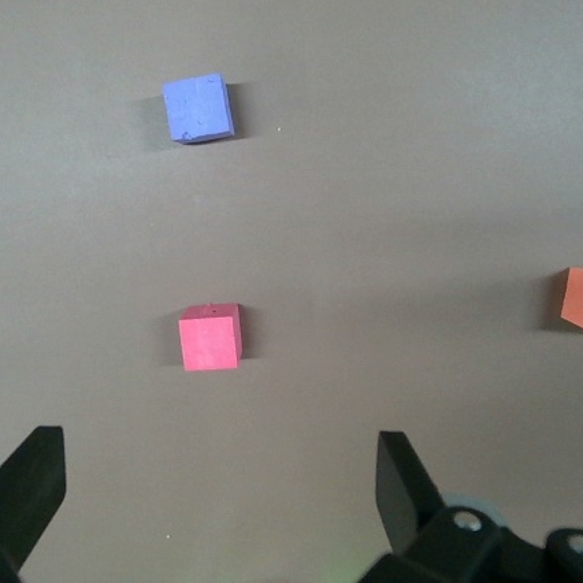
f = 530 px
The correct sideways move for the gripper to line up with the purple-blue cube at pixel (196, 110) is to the left.
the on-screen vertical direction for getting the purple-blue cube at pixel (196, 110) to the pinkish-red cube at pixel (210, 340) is down
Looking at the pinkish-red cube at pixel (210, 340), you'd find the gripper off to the right in this shot.
